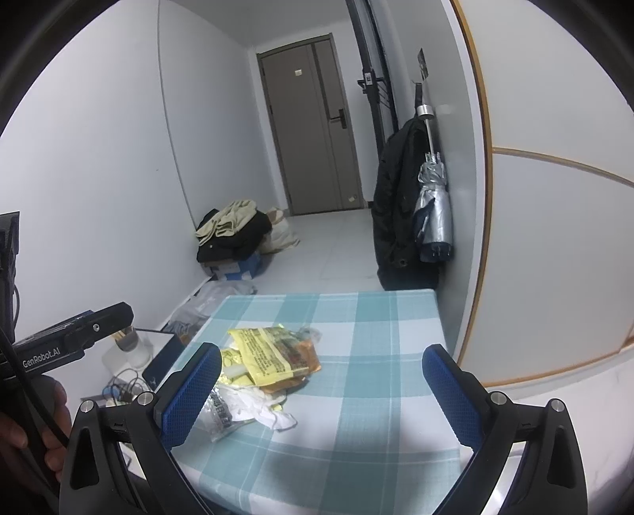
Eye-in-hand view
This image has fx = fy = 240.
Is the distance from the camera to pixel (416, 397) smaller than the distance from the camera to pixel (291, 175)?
yes

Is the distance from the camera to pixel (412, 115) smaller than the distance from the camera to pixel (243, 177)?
yes

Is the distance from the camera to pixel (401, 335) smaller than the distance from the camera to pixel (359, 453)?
no

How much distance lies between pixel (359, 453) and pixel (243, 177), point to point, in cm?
about 209.8 cm

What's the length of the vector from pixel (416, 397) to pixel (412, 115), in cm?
about 85.3 cm

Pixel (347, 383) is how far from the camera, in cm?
about 28.6 cm

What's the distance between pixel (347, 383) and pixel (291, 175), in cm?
about 250.5 cm

